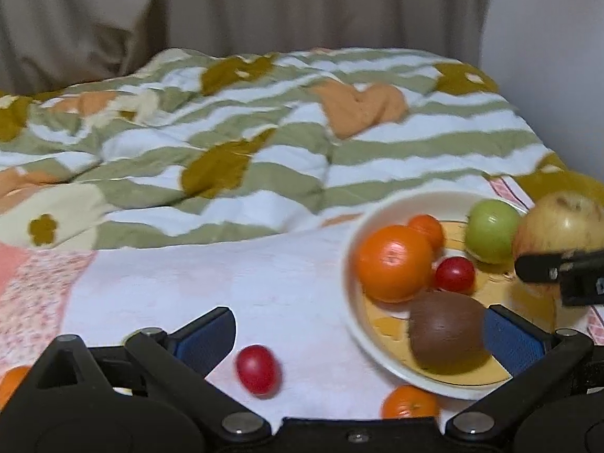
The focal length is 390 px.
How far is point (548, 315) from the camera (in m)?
0.284
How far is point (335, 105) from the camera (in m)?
0.822
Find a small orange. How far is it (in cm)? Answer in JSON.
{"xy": [394, 259], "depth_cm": 27.8}
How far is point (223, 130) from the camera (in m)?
0.808
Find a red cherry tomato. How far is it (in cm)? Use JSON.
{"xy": [257, 368], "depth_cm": 24.0}
